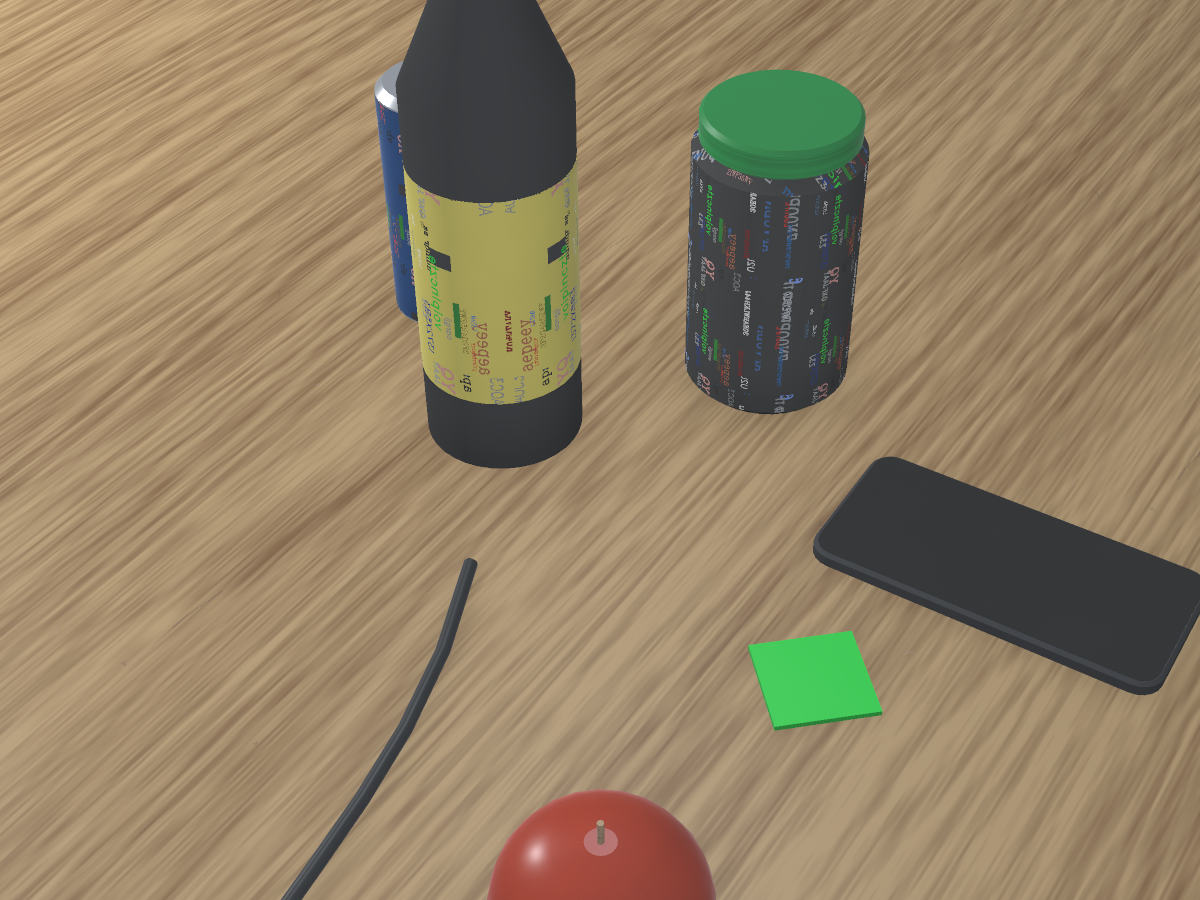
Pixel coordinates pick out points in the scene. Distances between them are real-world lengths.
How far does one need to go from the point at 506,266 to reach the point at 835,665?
8.70 inches

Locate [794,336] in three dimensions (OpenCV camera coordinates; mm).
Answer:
(92, -53, 831)

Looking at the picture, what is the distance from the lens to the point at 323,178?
103.4cm

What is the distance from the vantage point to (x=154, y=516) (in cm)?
81.8

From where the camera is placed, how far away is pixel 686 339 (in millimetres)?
877

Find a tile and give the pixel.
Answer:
(814, 680)

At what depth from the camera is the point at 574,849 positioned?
1.932ft

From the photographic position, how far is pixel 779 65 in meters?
1.128

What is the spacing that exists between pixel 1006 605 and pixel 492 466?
0.247 metres

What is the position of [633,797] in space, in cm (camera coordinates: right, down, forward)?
(1.2, 12.1, 61.5)

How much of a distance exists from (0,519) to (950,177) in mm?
559

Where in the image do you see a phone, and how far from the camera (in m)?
(1014,573), 0.774 m

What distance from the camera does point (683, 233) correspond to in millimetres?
987

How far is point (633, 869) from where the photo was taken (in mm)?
584

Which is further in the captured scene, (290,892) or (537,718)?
(537,718)

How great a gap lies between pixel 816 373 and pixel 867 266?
133 mm

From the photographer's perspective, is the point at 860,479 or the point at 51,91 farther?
the point at 51,91

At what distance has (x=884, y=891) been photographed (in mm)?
661

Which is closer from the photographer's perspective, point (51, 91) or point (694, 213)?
point (694, 213)
